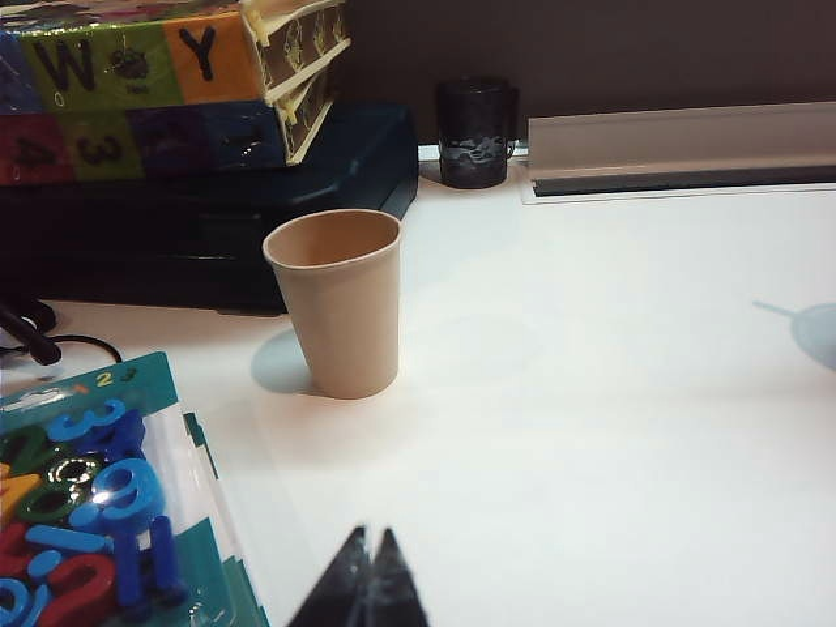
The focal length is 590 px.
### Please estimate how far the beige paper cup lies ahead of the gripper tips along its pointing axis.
206 millimetres

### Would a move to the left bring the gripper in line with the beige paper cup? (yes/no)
Yes

